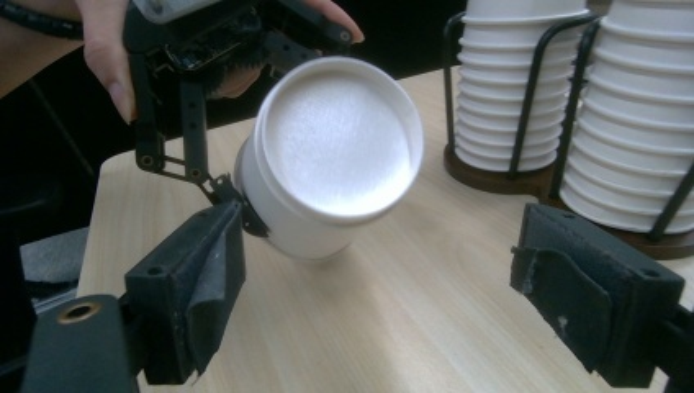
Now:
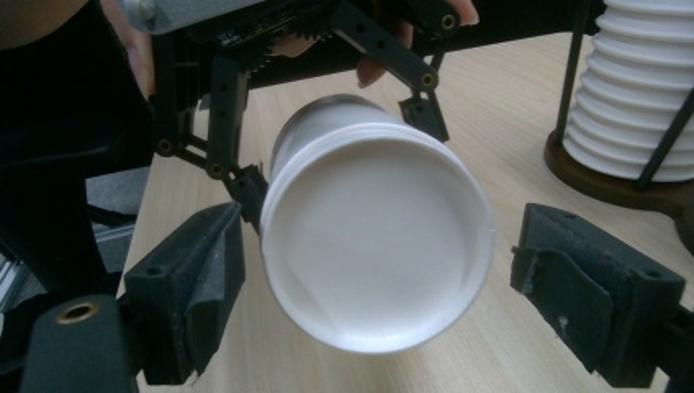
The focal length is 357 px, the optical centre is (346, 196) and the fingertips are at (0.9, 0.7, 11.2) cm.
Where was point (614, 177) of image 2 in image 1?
[493, 172]
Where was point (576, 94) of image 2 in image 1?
[457, 112]
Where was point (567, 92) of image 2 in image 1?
[449, 114]
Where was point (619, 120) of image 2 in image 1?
[487, 127]
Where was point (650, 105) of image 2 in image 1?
[503, 114]
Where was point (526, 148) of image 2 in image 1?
[430, 159]
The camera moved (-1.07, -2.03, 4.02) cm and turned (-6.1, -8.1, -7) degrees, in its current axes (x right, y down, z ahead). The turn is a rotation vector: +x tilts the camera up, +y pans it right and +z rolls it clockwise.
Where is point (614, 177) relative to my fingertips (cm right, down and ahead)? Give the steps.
Match in image 1: (493, 172)
Lens distortion: small
Corrected for the turn = (493, 172) rotated by (6.1, 8.1, 7) degrees = (563, 153)
Shift in x = 563 - 614 = -51 px
Pixels from centre = 563 - 346 = 217 px
Depth = (focal length × move right - pixels from centre × move ahead) / shift = (357 × (-1.07) - 217 × 4.02) / (-51) = (-381.99 - 872.34) / (-51) = -1254.33 / (-51) = 24.6 cm
Right of the camera ≈ 18.7 cm
Down from the camera ≈ -1.3 cm
Offset = (right, down, depth) - fingertips = (18.7, -1.3, 24.6) - (0.9, 0.7, 11.2) = (17.8, -2.0, 13.4) cm
Would the fingertips close on that exact spot? no
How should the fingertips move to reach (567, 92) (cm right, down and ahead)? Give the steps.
Match in image 1: (449, 114)
Lens distortion: small
Corrected for the turn = (449, 114) rotated by (6.1, 8.1, 7) degrees = (523, 85)
Shift in x = 523 - 567 = -44 px
Pixels from centre = 523 - 346 = 177 px
Depth = (focal length × move right - pixels from centre × move ahead) / shift = (357 × (-1.07) - 177 × 4.02) / (-44) = (-381.99 - 711.54) / (-44) = -1093.53 / (-44) = 24.9 cm
Right of the camera ≈ 15.6 cm
Down from the camera ≈ -7.3 cm
Offset = (right, down, depth) - fingertips = (15.6, -7.3, 24.9) - (0.9, 0.7, 11.2) = (14.7, -8.0, 13.7) cm
Would the fingertips close on that exact spot? no
